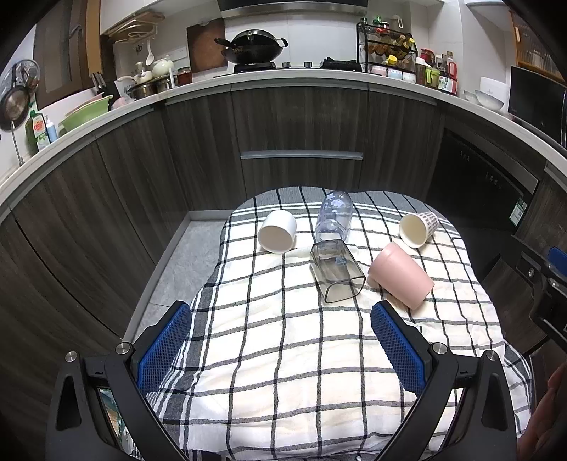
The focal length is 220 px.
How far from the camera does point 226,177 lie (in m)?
1.08

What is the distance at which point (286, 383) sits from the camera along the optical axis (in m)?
0.25

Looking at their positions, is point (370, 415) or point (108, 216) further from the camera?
point (108, 216)

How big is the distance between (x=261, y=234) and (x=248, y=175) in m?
0.75

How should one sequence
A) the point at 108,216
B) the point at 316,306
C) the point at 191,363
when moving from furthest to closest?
the point at 108,216
the point at 316,306
the point at 191,363

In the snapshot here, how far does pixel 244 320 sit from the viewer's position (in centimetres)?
32.2

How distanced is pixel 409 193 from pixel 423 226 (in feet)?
2.67

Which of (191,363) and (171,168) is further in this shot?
(171,168)

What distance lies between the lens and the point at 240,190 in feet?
3.71

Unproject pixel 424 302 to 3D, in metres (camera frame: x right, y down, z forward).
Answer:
(0.257, 0.110, 0.317)

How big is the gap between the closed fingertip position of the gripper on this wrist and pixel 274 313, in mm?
216

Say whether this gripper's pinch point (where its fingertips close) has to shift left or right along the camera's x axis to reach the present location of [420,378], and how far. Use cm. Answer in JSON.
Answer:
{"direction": "right", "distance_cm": 5.1}

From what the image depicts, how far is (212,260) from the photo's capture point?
3.549 feet

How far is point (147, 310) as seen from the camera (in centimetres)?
85.3

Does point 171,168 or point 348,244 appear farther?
point 171,168

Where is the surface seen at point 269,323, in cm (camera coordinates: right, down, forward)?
(-1.8, 12.7, 31.8)

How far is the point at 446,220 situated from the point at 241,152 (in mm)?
903

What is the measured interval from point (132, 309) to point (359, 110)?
1306 mm

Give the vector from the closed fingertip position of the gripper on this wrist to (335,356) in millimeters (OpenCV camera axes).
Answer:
(77, 129, 140)

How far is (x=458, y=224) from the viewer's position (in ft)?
2.36

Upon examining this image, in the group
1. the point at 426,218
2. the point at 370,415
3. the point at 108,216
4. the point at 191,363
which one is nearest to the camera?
the point at 370,415

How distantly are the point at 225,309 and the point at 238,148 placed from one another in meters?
0.85

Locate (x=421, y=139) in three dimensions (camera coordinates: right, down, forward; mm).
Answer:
(685, -496, 818)

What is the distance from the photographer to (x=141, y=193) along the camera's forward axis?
31.36 inches

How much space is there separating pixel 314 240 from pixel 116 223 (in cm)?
72.8

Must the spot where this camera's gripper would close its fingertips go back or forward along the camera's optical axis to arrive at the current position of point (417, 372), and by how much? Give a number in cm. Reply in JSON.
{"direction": "back", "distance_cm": 7.2}

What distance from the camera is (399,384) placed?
0.22 metres
